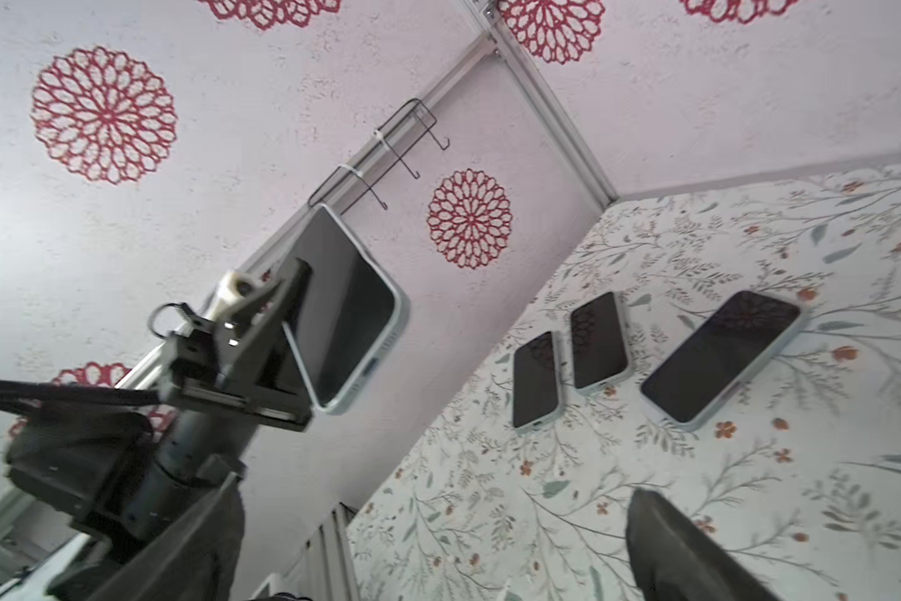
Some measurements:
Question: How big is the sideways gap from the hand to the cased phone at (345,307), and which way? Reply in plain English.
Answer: Relative to the jaws, the side-to-side position of the cased phone at (345,307) is 5.0 cm left.

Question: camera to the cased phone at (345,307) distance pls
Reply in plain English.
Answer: The cased phone at (345,307) lies at roughly 24.1 cm from the camera.

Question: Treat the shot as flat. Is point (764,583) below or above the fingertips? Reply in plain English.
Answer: In the shot, point (764,583) is below the fingertips.

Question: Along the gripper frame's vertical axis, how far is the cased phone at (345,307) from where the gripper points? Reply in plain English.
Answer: In the gripper's frame, the vertical correction needed to align with the cased phone at (345,307) is 3.6 cm down.

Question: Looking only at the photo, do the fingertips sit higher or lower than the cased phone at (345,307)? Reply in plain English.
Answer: The fingertips are lower in the photo.

